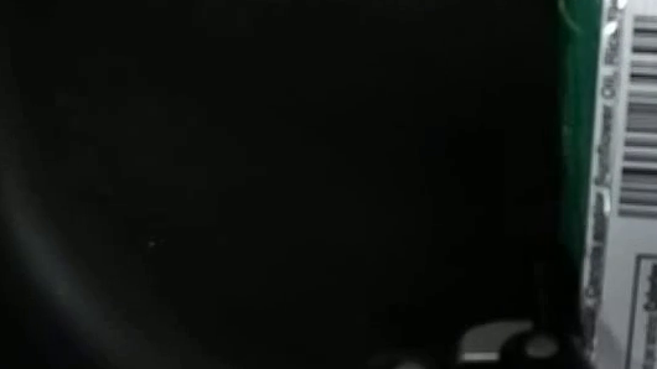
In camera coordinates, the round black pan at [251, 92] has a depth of ten inches.
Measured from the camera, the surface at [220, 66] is ten inches away.
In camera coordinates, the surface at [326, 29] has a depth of nine inches.
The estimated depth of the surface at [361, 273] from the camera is eleven inches.
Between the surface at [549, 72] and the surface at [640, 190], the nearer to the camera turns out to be the surface at [640, 190].
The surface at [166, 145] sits ten inches from the camera.
